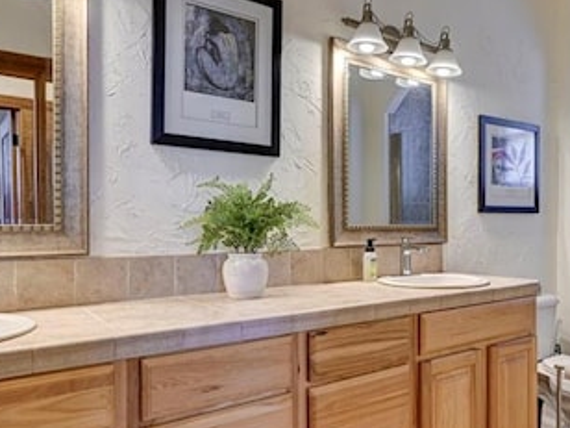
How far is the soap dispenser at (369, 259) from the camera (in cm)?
211.9
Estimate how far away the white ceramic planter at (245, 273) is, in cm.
159.6
